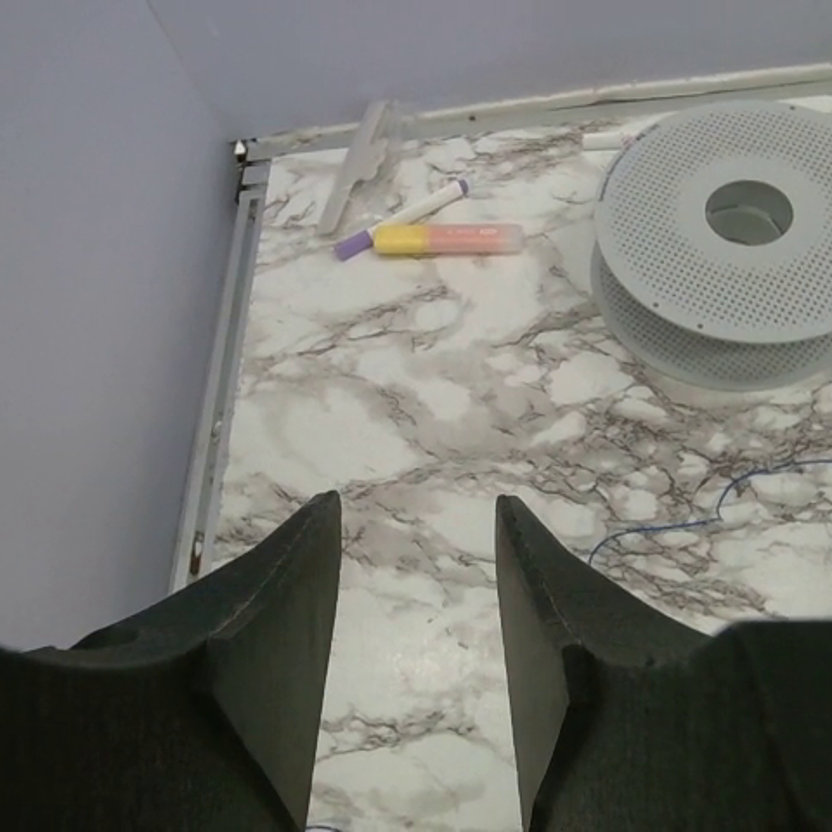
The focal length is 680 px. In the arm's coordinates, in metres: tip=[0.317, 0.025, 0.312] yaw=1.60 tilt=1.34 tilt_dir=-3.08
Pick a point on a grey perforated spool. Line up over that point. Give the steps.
Grey perforated spool: at (756, 224)
Going straight down, the gripper lands at: (504, 674)
Error right in the picture ~ 0.187 m
Error up in the picture ~ 0.278 m
Picture right, in the arm's axes = (cos(yaw), sin(yaw)) = (cos(1.60), sin(1.60)) = (-0.029, 1.000)
Picture up, in the arm's axes = (-sin(yaw), cos(yaw)) = (-1.000, -0.029)
Move = error right * picture right + error up * picture up = 0.187 * (-0.029, 1.000) + 0.278 * (-1.000, -0.029) = (-0.283, 0.179) m
Target = tip + move = (0.317, 0.025) + (-0.283, 0.179) = (0.034, 0.204) m
Length of the move = sqrt((-0.283)**2 + 0.179**2) = 0.335 m
Already lined up (within 0.02 m)? 0.335 >= 0.02, so no
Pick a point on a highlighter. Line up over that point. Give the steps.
Highlighter: at (489, 238)
Going straight down, the gripper lands at: (504, 674)
Error right in the picture ~ 0.003 m
Error up in the picture ~ 0.320 m
Picture right, in the arm's axes = (cos(yaw), sin(yaw)) = (cos(1.60), sin(1.60)) = (-0.029, 1.000)
Picture up, in the arm's axes = (-sin(yaw), cos(yaw)) = (-1.000, -0.029)
Move = error right * picture right + error up * picture up = 0.003 * (-0.029, 1.000) + 0.320 * (-1.000, -0.029) = (-0.320, -0.006) m
Target = tip + move = (0.317, 0.025) + (-0.320, -0.006) = (-0.003, 0.019) m
Length of the move = sqrt((-0.320)**2 + (-0.006)**2) = 0.320 m
Already lined up (within 0.02 m)? 0.320 >= 0.02, so no
